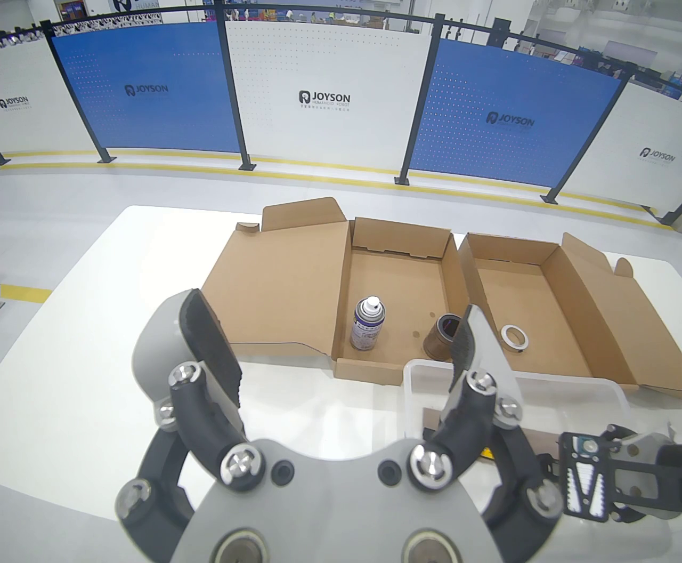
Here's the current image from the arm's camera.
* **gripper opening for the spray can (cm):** 4.0
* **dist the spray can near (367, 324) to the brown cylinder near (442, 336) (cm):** 11.5
